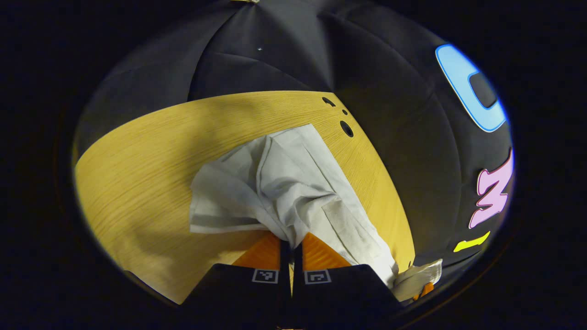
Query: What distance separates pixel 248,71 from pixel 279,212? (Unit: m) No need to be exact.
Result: 0.47 m
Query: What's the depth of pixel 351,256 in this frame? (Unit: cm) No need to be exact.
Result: 17 cm
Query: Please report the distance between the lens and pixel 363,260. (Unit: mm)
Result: 172 mm
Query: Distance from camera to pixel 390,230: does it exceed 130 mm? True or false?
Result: true
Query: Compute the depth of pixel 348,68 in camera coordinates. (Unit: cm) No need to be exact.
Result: 33 cm
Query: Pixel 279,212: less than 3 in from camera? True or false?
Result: false
